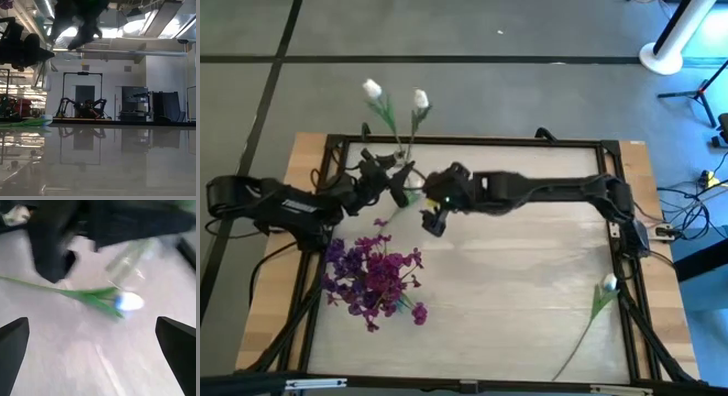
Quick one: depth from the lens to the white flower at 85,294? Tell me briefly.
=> I'd estimate 35.3cm.
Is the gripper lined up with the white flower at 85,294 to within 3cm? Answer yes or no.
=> No
